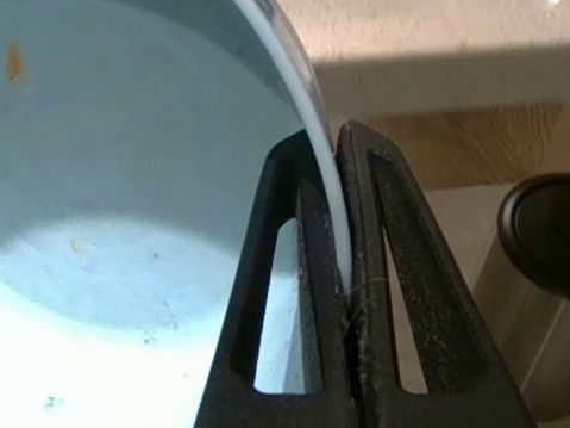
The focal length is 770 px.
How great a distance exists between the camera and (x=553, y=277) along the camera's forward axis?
0.927 metres

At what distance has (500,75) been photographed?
0.364 metres

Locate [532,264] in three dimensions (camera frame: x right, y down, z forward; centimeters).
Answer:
(29.9, 6.0, 93.7)

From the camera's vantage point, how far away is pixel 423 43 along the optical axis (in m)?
0.359

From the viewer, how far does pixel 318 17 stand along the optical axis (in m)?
0.367

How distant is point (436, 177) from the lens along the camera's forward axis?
4.778 ft

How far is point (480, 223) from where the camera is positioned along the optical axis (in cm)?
138.0

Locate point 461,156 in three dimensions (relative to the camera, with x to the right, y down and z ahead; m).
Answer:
(0.343, -0.113, 1.504)

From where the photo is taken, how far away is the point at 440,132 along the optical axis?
152.0cm

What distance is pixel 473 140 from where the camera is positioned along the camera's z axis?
152.6 centimetres

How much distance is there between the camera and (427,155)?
148.9 centimetres

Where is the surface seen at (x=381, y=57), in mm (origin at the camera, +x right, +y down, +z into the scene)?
(44, -72, 354)
